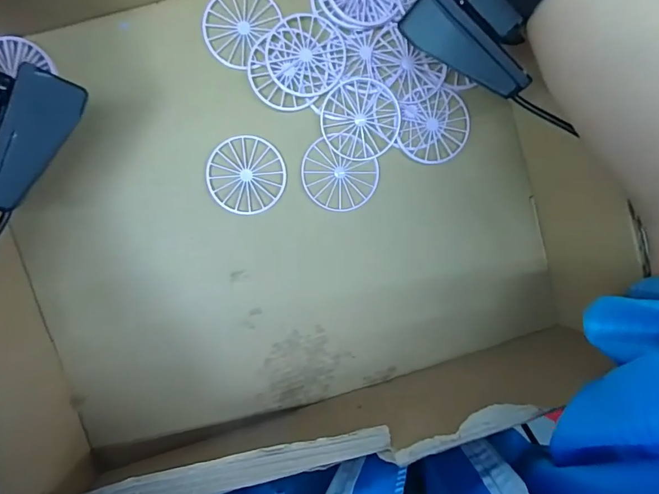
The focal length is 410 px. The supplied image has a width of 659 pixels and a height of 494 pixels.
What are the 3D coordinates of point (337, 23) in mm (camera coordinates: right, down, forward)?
(5, -143, 261)

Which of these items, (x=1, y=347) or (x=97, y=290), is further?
(x=97, y=290)

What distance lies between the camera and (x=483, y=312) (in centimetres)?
29.0

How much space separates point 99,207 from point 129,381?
118mm

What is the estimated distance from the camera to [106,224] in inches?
10.16

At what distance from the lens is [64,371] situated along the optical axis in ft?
0.838

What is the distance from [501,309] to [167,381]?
9.33 inches

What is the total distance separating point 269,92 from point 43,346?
211mm

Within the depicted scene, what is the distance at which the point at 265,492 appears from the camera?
242 mm

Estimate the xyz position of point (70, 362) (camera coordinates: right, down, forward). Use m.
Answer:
(-0.170, 0.076, 0.260)

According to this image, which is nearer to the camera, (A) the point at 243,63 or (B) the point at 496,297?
(A) the point at 243,63

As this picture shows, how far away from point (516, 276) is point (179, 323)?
236 millimetres

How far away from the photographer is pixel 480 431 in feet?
0.702

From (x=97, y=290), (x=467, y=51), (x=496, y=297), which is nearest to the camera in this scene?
(x=467, y=51)

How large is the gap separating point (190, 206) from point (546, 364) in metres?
0.250

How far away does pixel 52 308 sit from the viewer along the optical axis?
254 mm

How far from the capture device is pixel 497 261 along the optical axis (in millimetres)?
292

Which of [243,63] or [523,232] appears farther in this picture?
[523,232]

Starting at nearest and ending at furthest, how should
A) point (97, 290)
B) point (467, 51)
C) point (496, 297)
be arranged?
point (467, 51), point (97, 290), point (496, 297)

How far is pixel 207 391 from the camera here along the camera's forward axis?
27.4 cm

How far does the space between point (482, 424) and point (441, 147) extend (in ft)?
0.563

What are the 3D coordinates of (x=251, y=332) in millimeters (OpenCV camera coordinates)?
(-53, 58, 274)

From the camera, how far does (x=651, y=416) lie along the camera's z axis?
15.8cm
